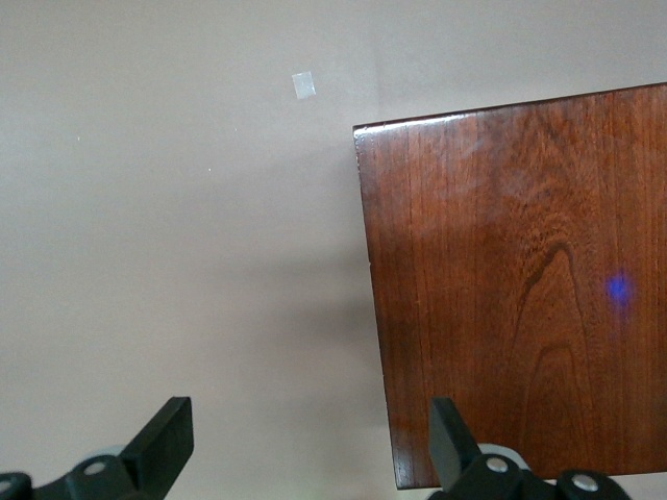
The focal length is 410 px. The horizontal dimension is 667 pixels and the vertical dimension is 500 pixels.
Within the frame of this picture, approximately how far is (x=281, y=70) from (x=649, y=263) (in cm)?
44.2

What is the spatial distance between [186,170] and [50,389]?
42.2 centimetres

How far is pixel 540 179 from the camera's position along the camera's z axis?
31.5 centimetres

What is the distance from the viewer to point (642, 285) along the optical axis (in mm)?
331

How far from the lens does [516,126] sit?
308mm

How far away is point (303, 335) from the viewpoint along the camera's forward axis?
58.8cm

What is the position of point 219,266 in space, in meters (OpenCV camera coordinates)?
(-0.166, 0.016, 0.572)

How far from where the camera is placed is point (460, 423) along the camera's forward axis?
125 millimetres

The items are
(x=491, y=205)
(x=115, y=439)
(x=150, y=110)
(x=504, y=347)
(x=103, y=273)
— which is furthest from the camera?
(x=115, y=439)

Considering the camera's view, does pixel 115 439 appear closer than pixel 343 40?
No

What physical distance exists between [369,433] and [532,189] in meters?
0.46

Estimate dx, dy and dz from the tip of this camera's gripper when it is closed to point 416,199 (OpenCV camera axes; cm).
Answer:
(7.4, -10.6, 16.0)

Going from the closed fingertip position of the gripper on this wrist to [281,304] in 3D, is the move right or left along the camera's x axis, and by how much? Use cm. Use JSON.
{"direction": "left", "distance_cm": 6.8}

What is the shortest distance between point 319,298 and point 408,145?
0.31 m

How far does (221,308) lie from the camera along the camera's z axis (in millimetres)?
586

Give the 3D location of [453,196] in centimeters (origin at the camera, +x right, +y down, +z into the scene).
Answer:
(9.3, -4.6, 32.2)

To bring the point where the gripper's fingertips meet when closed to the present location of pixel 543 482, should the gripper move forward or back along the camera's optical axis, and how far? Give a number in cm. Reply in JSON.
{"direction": "back", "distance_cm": 6.1}

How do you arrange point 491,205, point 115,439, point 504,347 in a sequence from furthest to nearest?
1. point 115,439
2. point 504,347
3. point 491,205

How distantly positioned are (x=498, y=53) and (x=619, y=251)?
0.961 feet

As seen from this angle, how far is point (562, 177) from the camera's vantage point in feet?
1.03

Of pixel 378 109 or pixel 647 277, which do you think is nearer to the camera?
pixel 647 277

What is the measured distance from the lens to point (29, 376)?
0.63 m

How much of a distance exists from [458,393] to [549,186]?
19.2cm

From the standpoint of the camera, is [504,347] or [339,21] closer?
[504,347]

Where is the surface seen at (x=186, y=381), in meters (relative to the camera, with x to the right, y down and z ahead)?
(-0.231, 0.195, 0.616)

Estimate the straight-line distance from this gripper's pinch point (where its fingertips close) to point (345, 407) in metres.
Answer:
0.48

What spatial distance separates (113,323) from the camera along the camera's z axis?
0.60 meters
